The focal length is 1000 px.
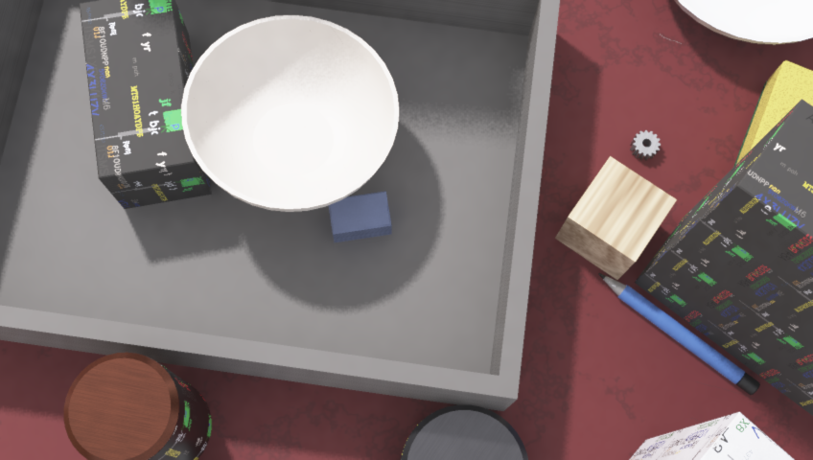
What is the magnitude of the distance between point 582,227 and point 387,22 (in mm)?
228

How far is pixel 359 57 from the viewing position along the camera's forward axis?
27.75 inches

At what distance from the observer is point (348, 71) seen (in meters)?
0.717

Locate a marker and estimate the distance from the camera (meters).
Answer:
[684,336], 0.706 meters

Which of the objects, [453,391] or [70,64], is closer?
[453,391]

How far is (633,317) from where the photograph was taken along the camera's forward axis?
2.361 feet

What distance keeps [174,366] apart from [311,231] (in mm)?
135

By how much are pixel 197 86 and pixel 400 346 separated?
228 millimetres

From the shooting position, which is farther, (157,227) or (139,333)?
(157,227)

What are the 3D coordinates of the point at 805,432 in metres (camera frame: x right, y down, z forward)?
(0.278, 0.141, 0.700)

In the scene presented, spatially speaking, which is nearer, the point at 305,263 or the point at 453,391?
the point at 453,391

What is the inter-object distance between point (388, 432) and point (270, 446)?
0.081 m

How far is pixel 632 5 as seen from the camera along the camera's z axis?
0.789m

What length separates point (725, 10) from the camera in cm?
78.4

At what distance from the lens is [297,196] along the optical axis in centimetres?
69.4

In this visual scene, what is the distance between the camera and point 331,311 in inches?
28.08

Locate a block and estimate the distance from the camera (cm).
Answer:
[360, 217], 70.7 cm

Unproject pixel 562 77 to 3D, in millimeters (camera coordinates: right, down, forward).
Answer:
(119, -117, 770)

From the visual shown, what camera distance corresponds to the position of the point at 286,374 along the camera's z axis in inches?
26.32
